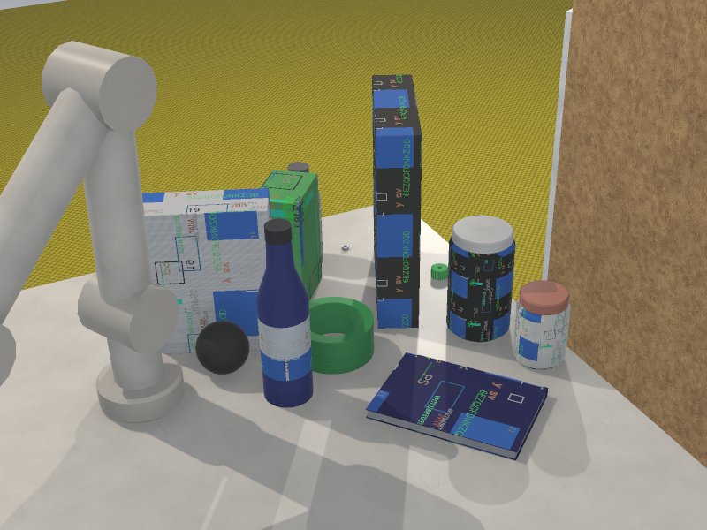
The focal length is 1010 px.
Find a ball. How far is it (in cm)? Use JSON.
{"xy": [222, 347], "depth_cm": 121.5}
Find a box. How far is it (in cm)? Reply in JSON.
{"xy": [209, 258], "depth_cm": 122.4}
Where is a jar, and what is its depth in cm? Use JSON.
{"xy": [480, 278], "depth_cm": 124.8}
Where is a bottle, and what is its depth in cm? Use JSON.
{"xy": [284, 322], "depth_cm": 113.5}
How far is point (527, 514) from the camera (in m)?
1.041
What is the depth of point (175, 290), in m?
1.245
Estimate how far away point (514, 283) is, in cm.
286.0
